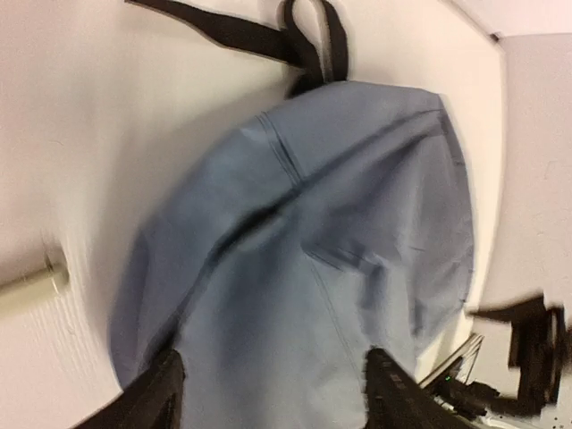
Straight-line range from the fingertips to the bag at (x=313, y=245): 11.4 cm.
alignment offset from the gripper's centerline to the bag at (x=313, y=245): Right 2.3 cm, then down 2.2 cm.
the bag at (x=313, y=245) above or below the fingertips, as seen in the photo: Above.
